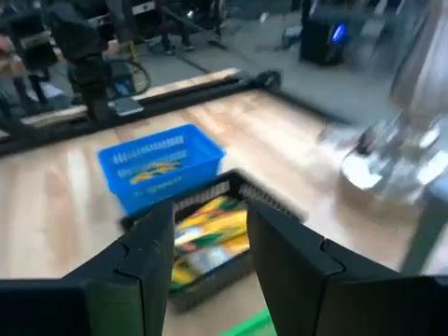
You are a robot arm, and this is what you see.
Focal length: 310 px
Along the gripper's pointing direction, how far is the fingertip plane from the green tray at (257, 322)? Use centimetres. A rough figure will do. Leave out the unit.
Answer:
6
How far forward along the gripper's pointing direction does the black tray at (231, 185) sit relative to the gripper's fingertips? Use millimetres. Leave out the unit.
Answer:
238
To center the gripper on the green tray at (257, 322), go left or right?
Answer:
right
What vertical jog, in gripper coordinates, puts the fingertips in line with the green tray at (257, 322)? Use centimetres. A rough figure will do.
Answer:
12 down
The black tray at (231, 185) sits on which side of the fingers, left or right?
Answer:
right
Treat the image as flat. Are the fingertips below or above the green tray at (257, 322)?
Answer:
above
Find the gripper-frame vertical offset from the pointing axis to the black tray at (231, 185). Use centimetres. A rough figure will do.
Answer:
9 down
